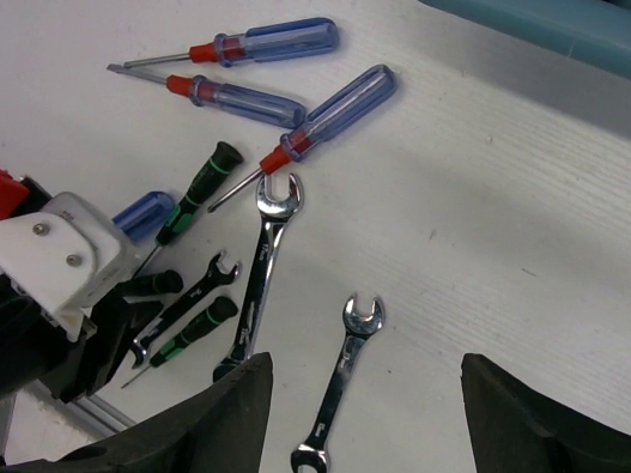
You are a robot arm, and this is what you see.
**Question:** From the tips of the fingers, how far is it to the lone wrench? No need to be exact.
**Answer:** 199 mm

